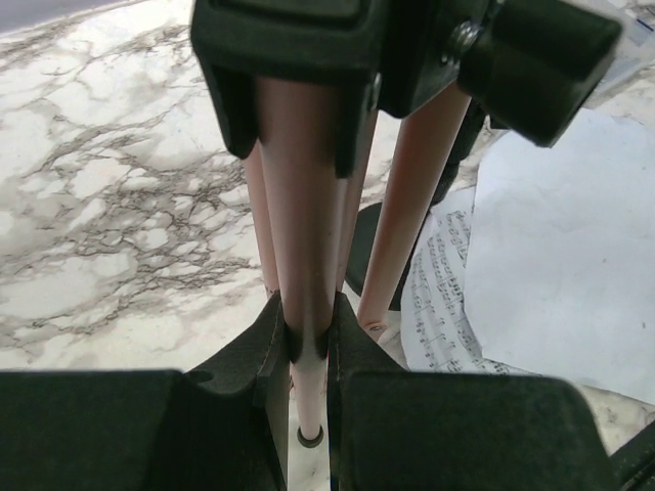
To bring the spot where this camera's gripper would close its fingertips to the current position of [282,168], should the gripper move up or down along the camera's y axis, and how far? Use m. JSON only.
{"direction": "up", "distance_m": 0.032}

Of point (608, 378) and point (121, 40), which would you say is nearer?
point (608, 378)

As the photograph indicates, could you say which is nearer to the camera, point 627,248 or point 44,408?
point 44,408

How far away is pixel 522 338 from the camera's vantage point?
0.36m

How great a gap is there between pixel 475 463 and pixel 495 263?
388mm

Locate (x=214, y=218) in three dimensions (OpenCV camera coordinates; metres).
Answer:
(-0.114, -0.031, 0.393)

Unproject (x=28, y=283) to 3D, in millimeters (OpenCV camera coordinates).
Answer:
(-268, 29, 351)

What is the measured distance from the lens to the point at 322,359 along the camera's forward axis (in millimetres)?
137

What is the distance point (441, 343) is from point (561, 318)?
123 mm

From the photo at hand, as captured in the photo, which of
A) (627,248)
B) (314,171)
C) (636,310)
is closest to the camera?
(314,171)

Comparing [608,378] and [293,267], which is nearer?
[293,267]

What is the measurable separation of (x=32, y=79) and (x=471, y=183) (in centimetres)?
51.0

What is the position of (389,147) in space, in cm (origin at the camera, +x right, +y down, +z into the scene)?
(6.5, -11.4, 44.7)

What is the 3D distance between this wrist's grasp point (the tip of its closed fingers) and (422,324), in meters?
0.21

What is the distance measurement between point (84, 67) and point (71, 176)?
15.9 centimetres

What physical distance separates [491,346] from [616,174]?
26.9 centimetres

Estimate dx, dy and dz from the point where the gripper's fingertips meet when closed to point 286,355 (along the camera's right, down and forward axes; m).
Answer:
(-0.005, 0.009, -0.041)

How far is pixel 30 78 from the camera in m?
0.45

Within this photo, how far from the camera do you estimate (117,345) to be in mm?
334

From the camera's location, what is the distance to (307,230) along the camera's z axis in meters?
0.08

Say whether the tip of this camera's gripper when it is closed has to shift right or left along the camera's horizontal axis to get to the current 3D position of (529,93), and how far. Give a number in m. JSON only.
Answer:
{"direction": "right", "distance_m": 0.034}

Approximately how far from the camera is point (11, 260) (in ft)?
1.18

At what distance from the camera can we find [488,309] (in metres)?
0.37

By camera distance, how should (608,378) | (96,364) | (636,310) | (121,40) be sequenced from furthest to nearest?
(121,40) → (636,310) → (608,378) → (96,364)

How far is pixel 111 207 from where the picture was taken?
0.39 meters

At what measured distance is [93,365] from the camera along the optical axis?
0.33 m

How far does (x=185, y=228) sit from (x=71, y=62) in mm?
274
